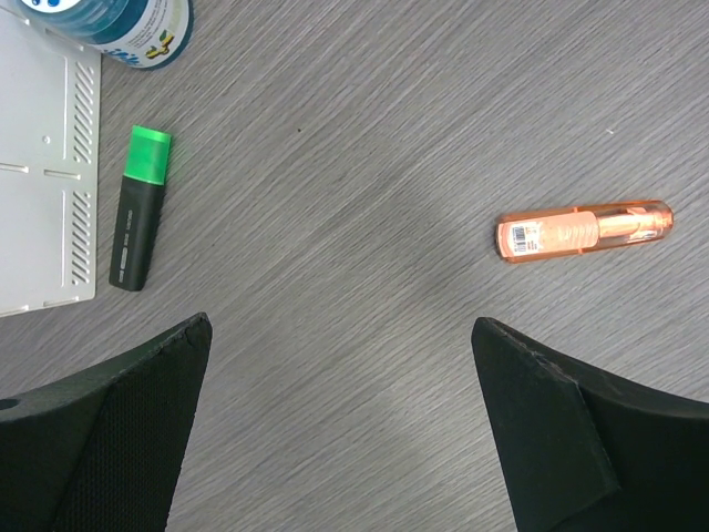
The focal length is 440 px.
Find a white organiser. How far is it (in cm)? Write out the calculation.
Pixel: (50, 74)
Endpoints: (50, 32), (50, 306)
Apparent size = 306 - 32 = 274 px
Physical size ≈ 16.2 cm
Depth = focal length · physical size / apparent size = 440 · 16.2 / 274 = 26.0 cm
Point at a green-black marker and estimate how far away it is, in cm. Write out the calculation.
Pixel: (149, 152)
Endpoints: (128, 289), (151, 130)
Apparent size = √((151 - 128)² + (289 - 130)²) = 161 px
Physical size ≈ 10.3 cm
Depth = focal length · physical size / apparent size = 440 · 10.3 / 161 = 28.1 cm
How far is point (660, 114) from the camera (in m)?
0.22
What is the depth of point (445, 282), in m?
0.25
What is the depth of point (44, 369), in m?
0.32
